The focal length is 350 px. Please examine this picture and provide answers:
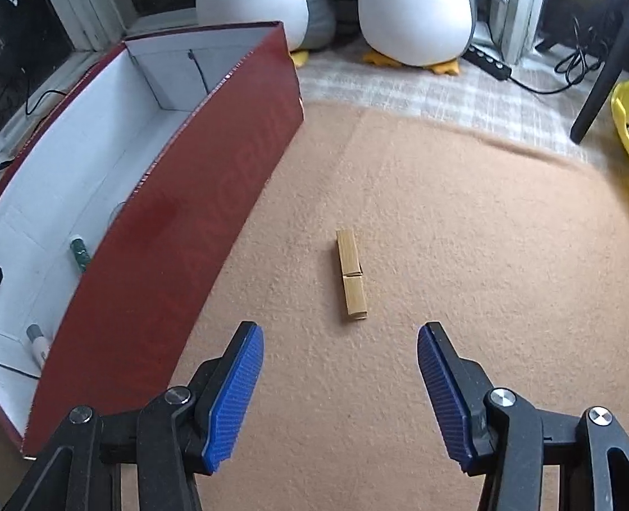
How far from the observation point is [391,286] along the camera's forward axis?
0.712 feet

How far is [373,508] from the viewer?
6.16 inches

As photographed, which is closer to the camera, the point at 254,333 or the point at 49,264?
the point at 254,333

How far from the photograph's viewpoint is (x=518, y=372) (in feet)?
0.580

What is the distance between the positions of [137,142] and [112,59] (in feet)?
0.321

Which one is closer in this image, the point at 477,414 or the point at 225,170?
the point at 477,414

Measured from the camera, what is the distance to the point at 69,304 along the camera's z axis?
0.410ft

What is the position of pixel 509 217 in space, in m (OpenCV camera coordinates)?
(0.142, -0.027, 0.225)

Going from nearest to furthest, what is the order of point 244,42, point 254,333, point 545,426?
point 545,426 → point 254,333 → point 244,42

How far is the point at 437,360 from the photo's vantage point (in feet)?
0.301

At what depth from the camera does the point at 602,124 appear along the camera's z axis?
25.4 cm

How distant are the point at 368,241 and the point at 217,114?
0.423 feet

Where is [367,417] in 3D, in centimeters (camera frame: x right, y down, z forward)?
(2.9, 9.4, 18.3)

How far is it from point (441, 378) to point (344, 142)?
232mm

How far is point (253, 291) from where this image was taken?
0.230 metres

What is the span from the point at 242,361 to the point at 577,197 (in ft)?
0.912

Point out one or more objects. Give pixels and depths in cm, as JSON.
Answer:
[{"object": "wooden clothespin", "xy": [351, 274], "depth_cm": 21.3}, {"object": "box", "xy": [203, 198], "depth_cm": 19.9}, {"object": "tripod leg", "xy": [612, 74], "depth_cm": 19.0}]

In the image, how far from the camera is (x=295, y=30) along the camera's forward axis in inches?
12.40
